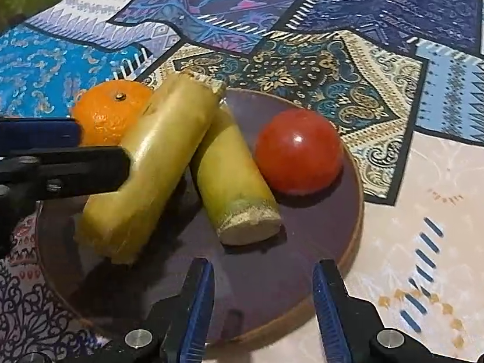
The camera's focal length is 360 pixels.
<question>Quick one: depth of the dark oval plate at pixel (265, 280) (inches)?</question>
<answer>6.7 inches</answer>
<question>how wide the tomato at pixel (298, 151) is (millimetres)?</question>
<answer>46 millimetres</answer>
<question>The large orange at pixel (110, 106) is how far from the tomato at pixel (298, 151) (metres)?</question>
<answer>0.112 metres</answer>
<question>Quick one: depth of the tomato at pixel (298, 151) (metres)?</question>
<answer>0.185 metres</answer>
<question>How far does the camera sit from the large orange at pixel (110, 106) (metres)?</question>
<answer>0.196 metres</answer>
